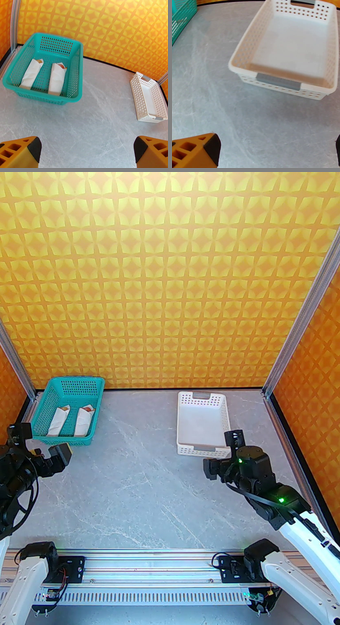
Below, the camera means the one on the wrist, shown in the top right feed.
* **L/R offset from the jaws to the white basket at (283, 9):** Right 2.6 centimetres.
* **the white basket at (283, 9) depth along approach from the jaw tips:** 40.9 centimetres.
